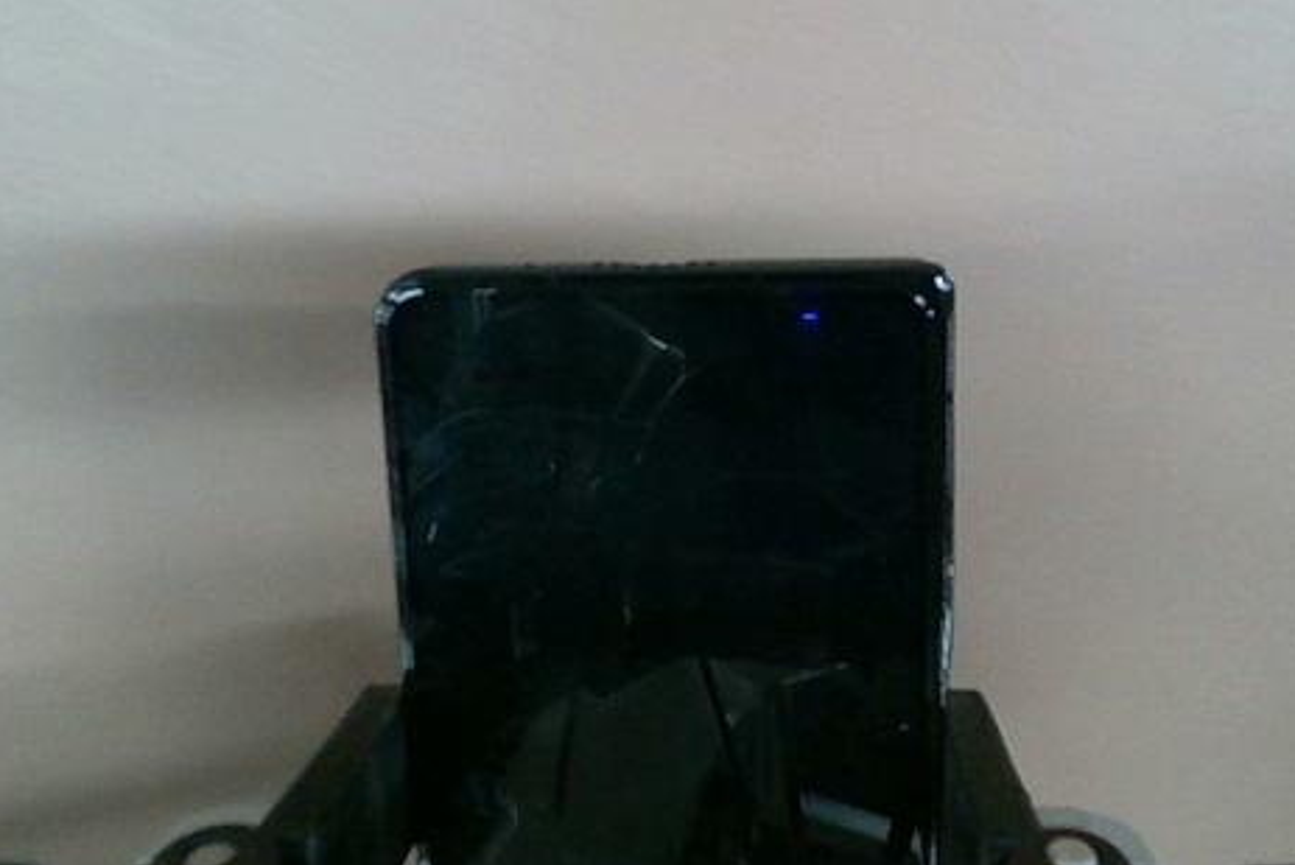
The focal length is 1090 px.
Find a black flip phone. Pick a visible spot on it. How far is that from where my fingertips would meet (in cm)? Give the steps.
Where the fingertips would meet: at (670, 733), depth ≈ 16.4 cm
Black flip phone: at (669, 477), depth ≈ 13.0 cm
Forward = object depth - fingertip depth = 13.0 - 16.4 = -3.4 cm
Right of the fingertips ≈ 0.2 cm
Down from the fingertips ≈ -4.4 cm
Straight-line distance = √(forward² + right² + down²) = √((-3.4)² + 0.2² + (-4.4)²) = 5.6 cm
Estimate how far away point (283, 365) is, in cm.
18.6
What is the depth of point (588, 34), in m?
0.193
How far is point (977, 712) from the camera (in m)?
0.143
